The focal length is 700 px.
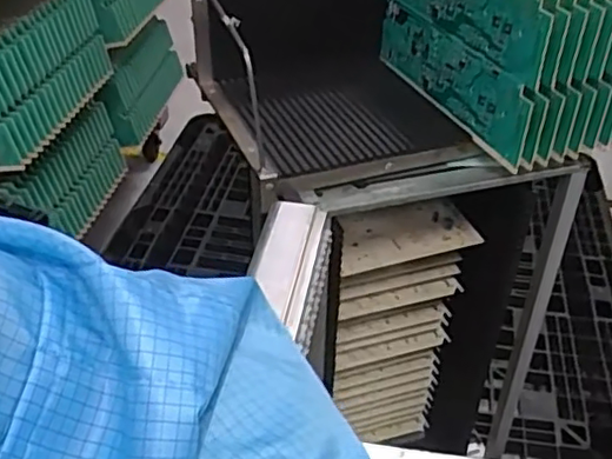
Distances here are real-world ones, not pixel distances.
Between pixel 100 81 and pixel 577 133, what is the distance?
36.24 inches

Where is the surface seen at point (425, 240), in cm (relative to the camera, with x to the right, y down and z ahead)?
(13.8, 1.3, 79.9)

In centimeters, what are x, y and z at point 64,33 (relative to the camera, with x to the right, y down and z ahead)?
(-39.4, -32.0, 115.8)

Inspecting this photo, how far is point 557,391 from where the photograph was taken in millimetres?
1152

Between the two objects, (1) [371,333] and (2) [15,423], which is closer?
(2) [15,423]

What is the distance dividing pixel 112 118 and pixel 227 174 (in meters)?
0.360

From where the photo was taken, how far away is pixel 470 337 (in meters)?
0.965

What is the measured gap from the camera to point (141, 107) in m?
1.475

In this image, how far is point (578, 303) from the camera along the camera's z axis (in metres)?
1.267

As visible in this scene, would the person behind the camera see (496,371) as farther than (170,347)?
Yes

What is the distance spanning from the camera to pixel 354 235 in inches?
32.19

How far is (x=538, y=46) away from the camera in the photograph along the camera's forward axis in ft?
1.895

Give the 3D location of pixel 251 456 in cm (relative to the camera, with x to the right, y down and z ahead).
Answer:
(-1.9, 8.0, 25.1)

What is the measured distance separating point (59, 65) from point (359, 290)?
643 mm

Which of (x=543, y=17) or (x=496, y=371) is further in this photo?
(x=496, y=371)

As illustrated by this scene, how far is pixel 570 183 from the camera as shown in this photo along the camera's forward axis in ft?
2.399

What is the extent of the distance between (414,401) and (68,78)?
762mm

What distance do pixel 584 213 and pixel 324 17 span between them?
82.1 cm

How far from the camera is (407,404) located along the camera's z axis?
39.81 inches

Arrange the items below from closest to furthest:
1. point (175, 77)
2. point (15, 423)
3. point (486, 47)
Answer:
point (15, 423) < point (486, 47) < point (175, 77)

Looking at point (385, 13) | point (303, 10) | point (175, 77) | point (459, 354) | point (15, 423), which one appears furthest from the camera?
point (175, 77)

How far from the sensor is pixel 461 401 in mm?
1050

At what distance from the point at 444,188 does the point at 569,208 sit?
0.587 ft
